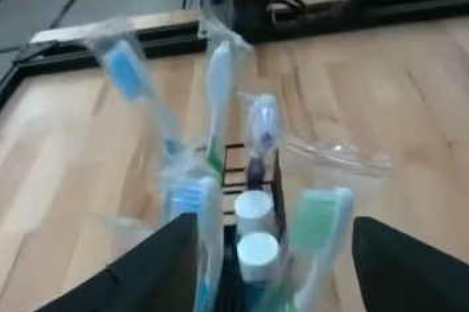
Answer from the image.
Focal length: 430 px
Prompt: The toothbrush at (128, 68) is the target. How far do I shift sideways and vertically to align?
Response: Left by 7.1 cm, then up by 2.0 cm.

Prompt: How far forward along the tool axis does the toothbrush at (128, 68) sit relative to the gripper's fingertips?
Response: 14.4 cm.

